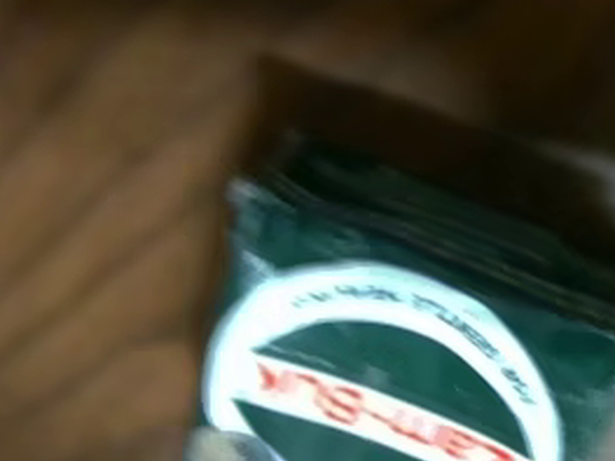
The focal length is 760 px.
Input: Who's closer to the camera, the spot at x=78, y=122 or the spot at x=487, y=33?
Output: The spot at x=487, y=33.
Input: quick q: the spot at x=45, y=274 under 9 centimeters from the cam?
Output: No.
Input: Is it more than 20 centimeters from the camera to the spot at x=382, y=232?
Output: No.
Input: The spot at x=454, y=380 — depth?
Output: 11.0 centimeters.
